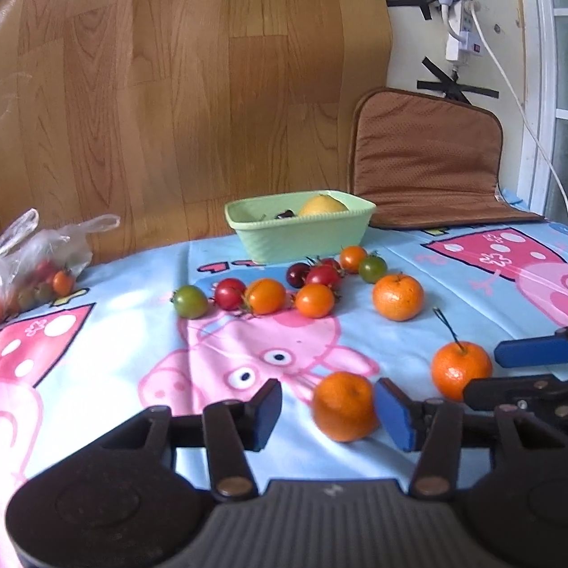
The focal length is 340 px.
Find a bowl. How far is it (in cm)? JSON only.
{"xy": [275, 244], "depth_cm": 35.4}
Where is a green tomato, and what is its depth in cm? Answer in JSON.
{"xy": [188, 301], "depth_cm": 26.1}
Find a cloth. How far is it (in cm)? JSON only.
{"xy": [99, 358], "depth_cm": 22.0}
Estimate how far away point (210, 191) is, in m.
0.486
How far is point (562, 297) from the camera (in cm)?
29.3
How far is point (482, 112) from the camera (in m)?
0.569
